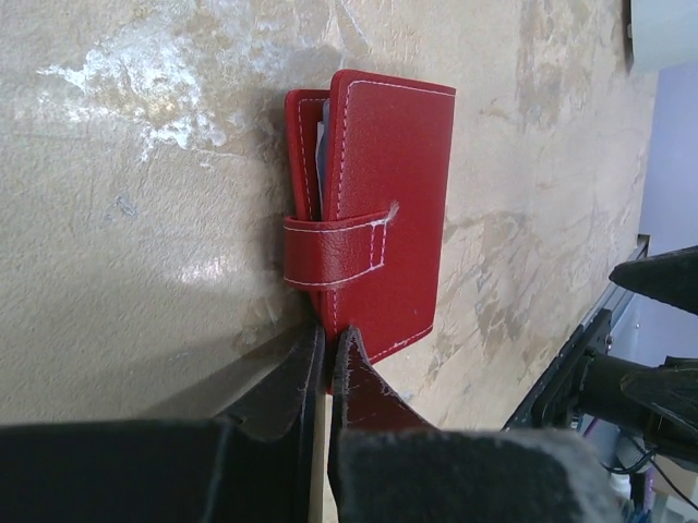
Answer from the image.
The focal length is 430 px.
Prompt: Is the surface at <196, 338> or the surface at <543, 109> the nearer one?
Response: the surface at <196, 338>

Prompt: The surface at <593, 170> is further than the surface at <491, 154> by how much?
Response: 5.7 in

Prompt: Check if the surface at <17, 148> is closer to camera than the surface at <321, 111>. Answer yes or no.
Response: yes

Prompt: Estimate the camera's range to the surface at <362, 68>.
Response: 6.1 in

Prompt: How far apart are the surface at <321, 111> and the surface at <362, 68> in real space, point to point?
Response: 1.6 in

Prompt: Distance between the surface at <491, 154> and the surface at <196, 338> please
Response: 7.3 in

